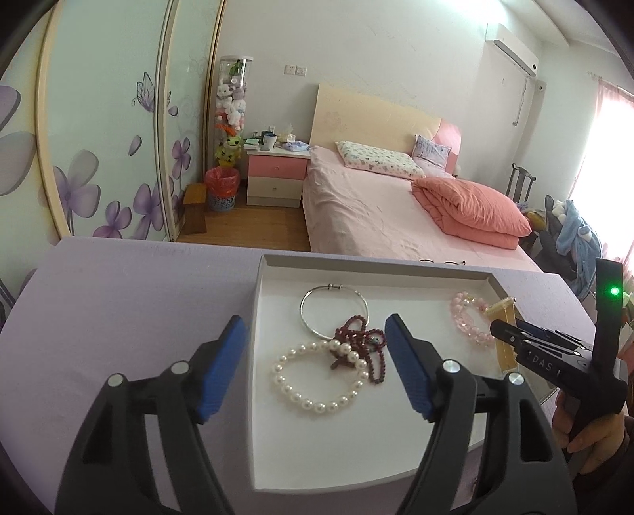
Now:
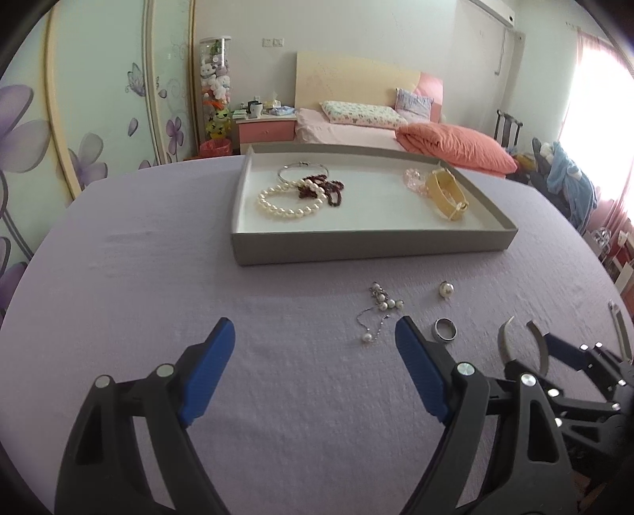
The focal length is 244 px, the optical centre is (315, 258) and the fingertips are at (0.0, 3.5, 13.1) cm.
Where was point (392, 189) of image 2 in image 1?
[440, 332]
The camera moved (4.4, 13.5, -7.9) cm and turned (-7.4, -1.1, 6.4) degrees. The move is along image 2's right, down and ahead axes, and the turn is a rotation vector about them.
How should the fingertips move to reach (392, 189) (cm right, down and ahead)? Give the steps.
Same point in image 1: (440, 332)
Lens distortion: too large to triangulate
Depth ≈ 31.8 cm
Right of the camera ≈ 10.7 cm
Down from the camera ≈ -9.6 cm
From the fingertips = (right, down, depth) − fingertips = (10.7, -9.6, 31.8) − (0.0, 3.5, 13.1) = (10.7, -13.1, 18.7) cm
If I closed now, would that point be between the fingertips? no
